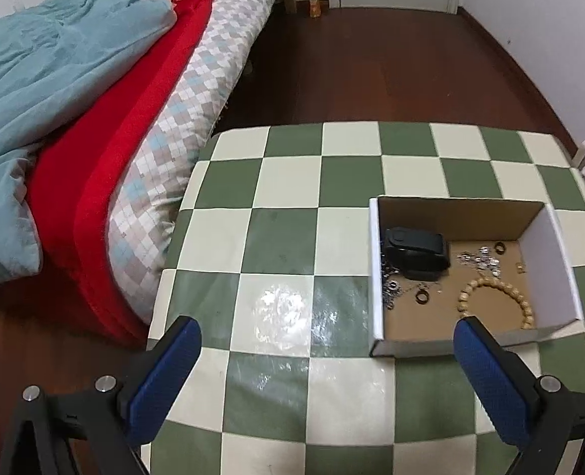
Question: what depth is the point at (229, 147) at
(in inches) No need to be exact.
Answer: approximately 16 inches

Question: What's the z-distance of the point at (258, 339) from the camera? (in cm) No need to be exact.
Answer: approximately 27 centimetres

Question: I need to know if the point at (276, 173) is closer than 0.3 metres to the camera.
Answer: no

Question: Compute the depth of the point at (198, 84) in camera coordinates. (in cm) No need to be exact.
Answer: approximately 50 centimetres

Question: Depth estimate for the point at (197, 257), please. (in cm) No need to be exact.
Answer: approximately 32 centimetres

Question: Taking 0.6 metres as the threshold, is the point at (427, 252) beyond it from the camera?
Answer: no

